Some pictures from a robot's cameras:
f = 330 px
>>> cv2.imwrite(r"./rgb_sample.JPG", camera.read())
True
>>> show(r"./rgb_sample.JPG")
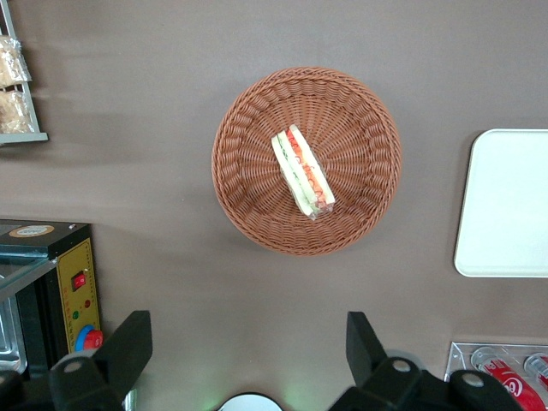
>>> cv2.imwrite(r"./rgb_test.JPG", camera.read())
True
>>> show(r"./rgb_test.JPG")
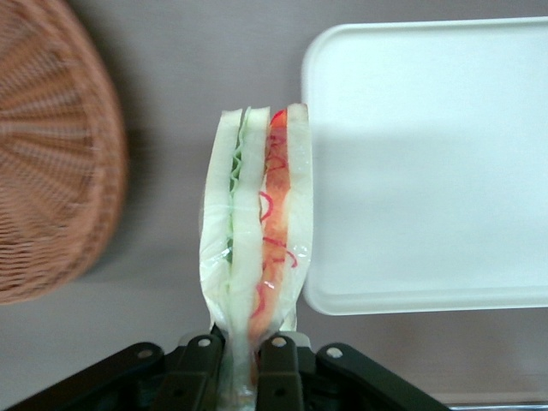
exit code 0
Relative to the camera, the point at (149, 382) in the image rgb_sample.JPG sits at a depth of 69.5 centimeters.
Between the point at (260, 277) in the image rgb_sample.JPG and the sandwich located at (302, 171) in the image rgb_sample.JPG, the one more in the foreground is the sandwich located at (302, 171) in the image rgb_sample.JPG.
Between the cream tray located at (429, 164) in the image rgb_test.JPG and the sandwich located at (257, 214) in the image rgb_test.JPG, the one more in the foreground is the sandwich.
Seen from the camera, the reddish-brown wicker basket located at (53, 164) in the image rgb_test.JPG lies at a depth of 27.9 centimeters.
